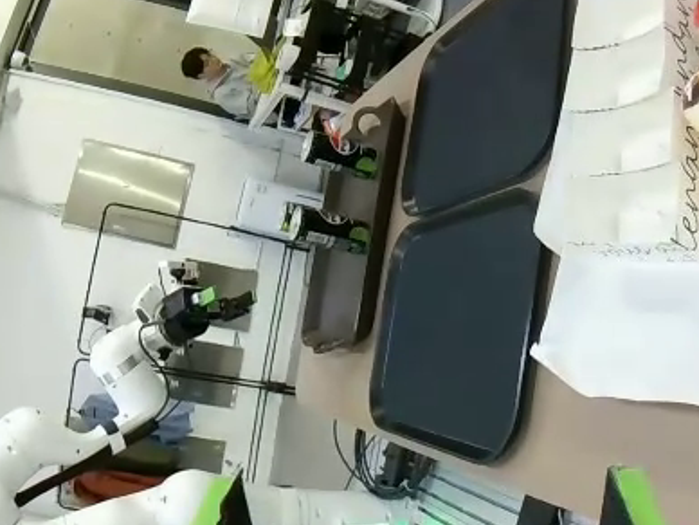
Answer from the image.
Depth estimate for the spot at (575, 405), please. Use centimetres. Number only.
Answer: 48.5
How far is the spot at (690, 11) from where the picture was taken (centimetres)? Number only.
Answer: 38.6
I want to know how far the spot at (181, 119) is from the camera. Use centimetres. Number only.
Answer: 426.9
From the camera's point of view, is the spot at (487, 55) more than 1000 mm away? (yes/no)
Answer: no
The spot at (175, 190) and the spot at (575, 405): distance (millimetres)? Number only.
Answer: 4030
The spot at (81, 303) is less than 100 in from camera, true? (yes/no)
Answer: no
